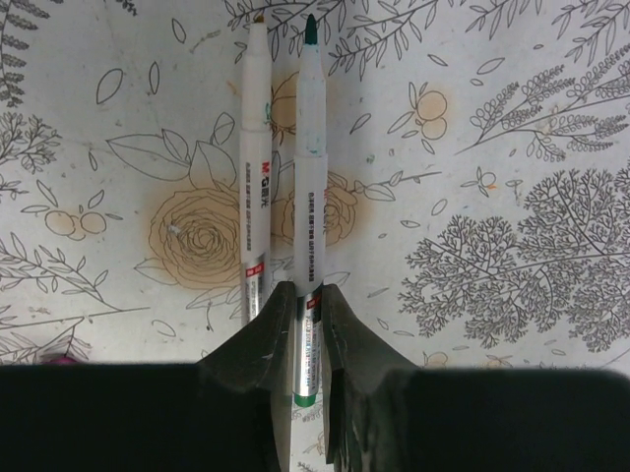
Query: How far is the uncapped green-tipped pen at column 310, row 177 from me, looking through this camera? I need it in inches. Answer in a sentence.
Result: The z-distance from the camera to the uncapped green-tipped pen at column 310, row 177 is 5.2 inches.
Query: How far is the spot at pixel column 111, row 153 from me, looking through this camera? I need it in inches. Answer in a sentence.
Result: The z-distance from the camera to the spot at pixel column 111, row 153 is 5.2 inches.
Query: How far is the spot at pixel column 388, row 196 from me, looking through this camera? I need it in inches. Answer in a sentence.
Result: The z-distance from the camera to the spot at pixel column 388, row 196 is 6.0 inches.
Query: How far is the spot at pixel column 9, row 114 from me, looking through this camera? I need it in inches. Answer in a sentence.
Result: The z-distance from the camera to the spot at pixel column 9, row 114 is 4.8 inches.
